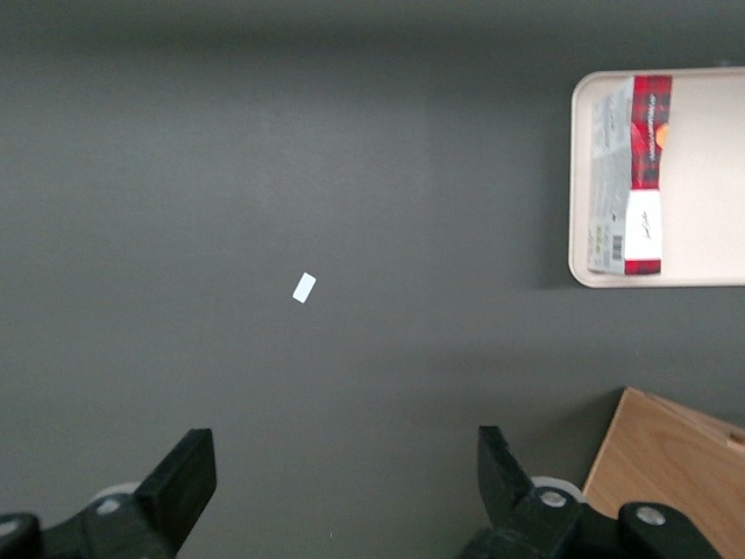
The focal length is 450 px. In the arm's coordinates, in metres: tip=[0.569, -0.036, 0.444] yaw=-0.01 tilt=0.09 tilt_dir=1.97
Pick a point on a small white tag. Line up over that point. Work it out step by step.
Small white tag: at (304, 289)
Going straight down, the gripper lands at: (377, 298)
Offset right in the picture ≈ -0.097 m
Offset up in the picture ≈ 0.012 m
Picture right, in the arm's axes = (cos(yaw), sin(yaw)) = (cos(-0.01), sin(-0.01)) = (1.000, -0.010)
Picture up, in the arm's axes = (-sin(yaw), cos(yaw)) = (0.010, 1.000)
Move = offset right × picture right + offset up × picture up = -0.097 × (1.000, -0.010) + 0.012 × (0.010, 1.000) = (-0.097, 0.013) m
Target = tip + move = (0.569, -0.036) + (-0.097, 0.013) = (0.472, -0.023) m
Distance to move = √((-0.097)² + 0.013²) = 0.098 m
Lined up before the move (within 0.02 m)? 0.098 ≥ 0.02, so no
